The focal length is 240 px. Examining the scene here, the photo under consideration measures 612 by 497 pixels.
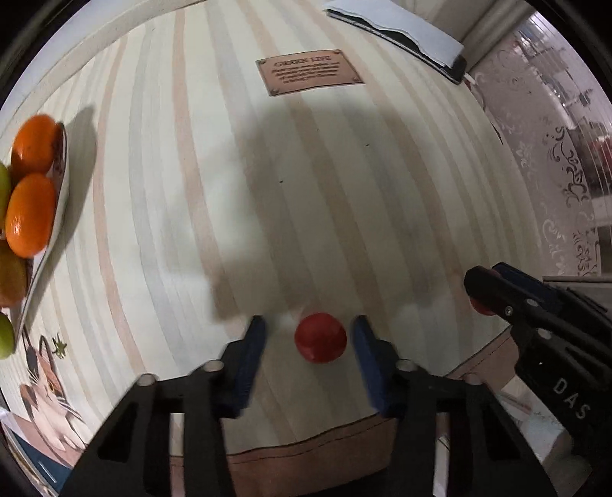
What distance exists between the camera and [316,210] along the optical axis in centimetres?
13.4

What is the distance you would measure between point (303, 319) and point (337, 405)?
0.067 m

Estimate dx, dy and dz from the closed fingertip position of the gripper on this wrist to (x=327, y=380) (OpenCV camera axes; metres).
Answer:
(0.013, 0.040, 0.000)

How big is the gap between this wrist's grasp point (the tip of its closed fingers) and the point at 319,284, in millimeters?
22

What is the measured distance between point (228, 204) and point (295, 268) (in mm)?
54

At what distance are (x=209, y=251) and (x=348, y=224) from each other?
0.271 ft

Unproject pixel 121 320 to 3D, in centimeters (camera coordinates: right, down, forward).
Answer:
(-12.6, 4.1, 11.7)

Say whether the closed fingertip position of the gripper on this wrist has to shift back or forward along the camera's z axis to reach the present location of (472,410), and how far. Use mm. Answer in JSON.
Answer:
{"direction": "back", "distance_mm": 83}

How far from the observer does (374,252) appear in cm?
13.7

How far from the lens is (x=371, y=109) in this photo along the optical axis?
14.1cm

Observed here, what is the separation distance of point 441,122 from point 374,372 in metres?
0.193

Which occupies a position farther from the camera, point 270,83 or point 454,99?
point 454,99

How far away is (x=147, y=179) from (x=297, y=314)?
0.132m

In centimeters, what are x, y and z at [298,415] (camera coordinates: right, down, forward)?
(-0.6, 10.1, 12.7)

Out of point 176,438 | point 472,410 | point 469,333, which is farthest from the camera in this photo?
point 469,333

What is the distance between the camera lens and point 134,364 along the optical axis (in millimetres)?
116

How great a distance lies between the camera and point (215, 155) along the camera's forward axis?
0.423ft

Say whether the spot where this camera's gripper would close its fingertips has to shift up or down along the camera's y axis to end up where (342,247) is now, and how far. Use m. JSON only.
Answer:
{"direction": "up", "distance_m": 0.042}

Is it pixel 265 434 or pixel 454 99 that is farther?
pixel 454 99

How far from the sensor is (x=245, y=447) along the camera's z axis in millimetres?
122

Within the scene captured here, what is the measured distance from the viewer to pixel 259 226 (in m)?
0.130

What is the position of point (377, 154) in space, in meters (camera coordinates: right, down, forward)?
(0.046, -0.070, 0.140)

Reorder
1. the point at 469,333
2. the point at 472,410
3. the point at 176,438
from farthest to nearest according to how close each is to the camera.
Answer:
1. the point at 469,333
2. the point at 176,438
3. the point at 472,410

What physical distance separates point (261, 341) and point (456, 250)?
142mm

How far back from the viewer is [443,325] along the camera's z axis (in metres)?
0.142

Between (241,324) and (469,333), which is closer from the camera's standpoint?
(241,324)

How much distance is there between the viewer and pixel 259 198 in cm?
13.1
